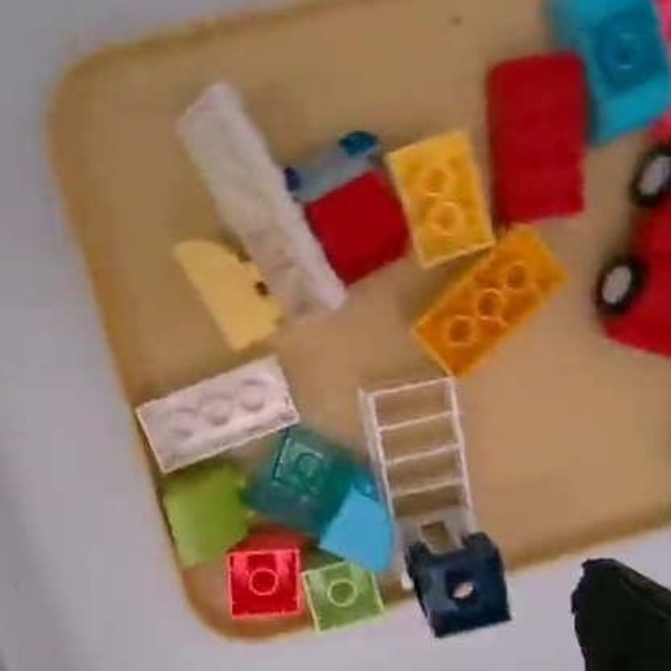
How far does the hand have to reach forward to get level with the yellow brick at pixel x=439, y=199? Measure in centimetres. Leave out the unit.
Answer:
18.8
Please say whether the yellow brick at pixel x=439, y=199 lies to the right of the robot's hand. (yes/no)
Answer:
yes
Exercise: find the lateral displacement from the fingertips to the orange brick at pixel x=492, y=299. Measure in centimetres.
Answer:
right: 9.3
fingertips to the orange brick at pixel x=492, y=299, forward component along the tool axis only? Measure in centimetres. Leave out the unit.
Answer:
18.3
